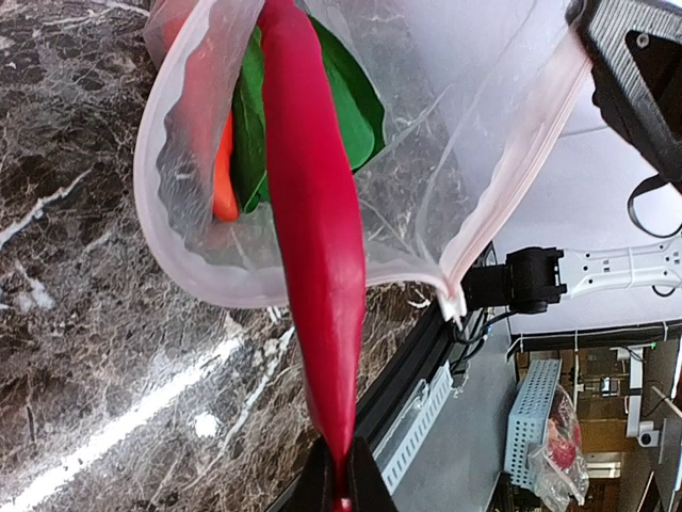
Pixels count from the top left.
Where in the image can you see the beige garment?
I'd need a view that shows the beige garment, and this one doesn't.
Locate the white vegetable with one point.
I don't see the white vegetable anywhere in the frame.
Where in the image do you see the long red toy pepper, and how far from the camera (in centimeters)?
[310, 245], 8.3 cm
